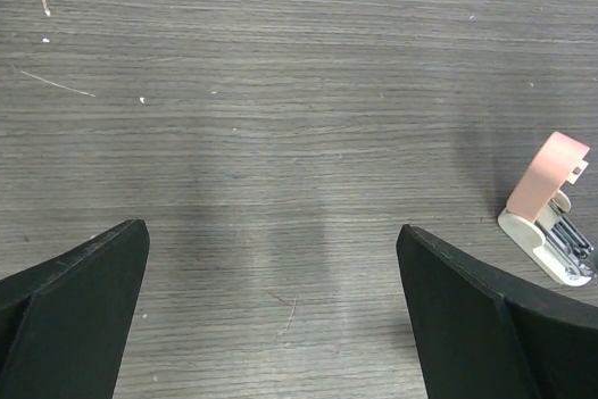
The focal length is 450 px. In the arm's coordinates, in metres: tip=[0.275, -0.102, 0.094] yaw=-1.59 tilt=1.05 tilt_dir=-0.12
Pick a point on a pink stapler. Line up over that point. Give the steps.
Pink stapler: pixel (533, 219)
Spot straight below the gripper: (246, 238)
Gap right in the image ≈ 0.142 m
Gap up in the image ≈ 0.010 m
Image right, in the arm's axes = (cos(yaw), sin(yaw)) = (cos(-1.59), sin(-1.59)) = (-0.019, -1.000)
Image up, in the arm's axes = (-sin(yaw), cos(yaw)) = (1.000, -0.019)
Move = gap right * image right + gap up * image up = 0.142 * (-0.019, -1.000) + 0.010 * (1.000, -0.019) = (0.007, -0.142) m
Goal = tip + move = (0.275, -0.102) + (0.007, -0.142) = (0.282, -0.244) m
Distance to move = sqrt(0.007^2 + (-0.142)^2) = 0.142 m
Already lined up (within 0.02 m)? 0.142 >= 0.02, so no
